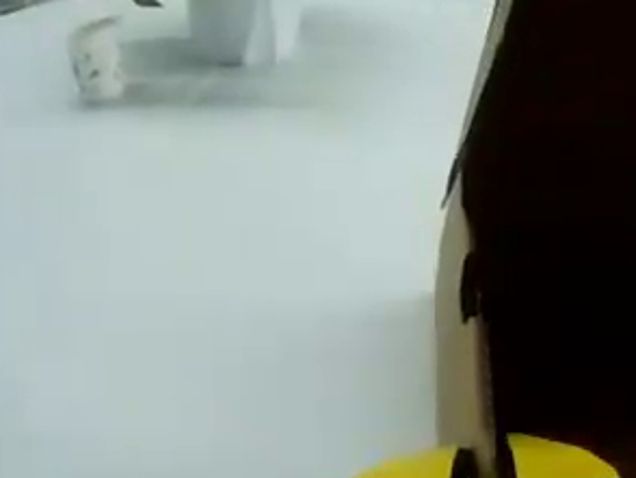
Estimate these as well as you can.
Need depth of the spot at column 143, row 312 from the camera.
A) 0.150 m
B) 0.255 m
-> B
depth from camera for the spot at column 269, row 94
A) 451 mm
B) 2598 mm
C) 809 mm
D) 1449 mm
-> A
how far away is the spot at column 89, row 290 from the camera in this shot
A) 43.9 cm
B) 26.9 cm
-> B
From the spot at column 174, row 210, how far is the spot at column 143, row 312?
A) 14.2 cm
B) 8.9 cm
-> B
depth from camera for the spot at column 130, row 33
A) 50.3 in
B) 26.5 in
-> B
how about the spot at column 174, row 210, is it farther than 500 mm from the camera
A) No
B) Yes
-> A
